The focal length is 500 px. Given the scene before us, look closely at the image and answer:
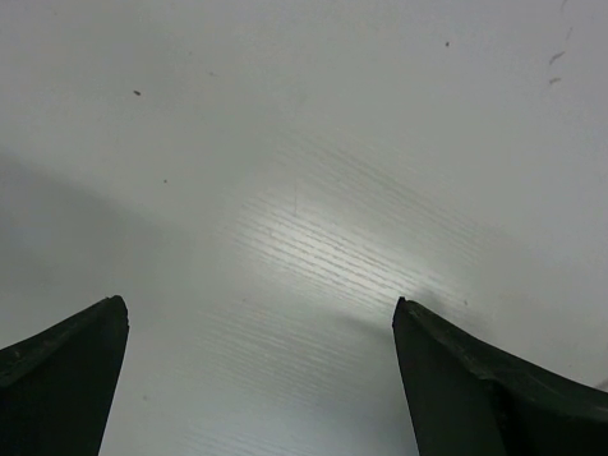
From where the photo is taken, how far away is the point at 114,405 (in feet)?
0.983

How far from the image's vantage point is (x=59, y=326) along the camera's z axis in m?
0.115

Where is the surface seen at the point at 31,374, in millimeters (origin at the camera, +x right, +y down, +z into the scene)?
(-51, 27, 89)

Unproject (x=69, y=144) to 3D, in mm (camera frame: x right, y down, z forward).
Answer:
(-136, -48, 286)

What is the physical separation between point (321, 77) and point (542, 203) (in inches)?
7.71

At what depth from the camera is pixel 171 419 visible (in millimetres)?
311

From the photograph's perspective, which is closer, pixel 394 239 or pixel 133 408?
pixel 133 408

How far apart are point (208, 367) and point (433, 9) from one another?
28.4 centimetres

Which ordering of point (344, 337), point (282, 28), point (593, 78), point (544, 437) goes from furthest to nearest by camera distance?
point (593, 78)
point (344, 337)
point (282, 28)
point (544, 437)

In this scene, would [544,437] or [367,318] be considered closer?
[544,437]

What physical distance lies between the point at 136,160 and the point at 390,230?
174 millimetres

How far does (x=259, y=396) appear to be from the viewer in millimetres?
327

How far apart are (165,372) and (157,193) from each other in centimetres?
11.2

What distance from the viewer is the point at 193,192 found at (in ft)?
1.011

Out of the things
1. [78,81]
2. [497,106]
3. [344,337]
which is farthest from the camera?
[497,106]

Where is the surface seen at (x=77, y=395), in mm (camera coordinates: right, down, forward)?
(-52, 38, 110)

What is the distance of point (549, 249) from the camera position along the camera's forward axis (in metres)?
0.392

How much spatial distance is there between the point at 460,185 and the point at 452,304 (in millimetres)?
86

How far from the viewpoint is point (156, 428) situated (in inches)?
12.13

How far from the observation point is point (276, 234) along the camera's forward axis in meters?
0.326

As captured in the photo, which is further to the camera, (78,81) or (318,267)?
(318,267)

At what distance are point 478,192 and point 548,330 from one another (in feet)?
0.418

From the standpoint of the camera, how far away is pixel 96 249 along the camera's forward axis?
0.960 feet
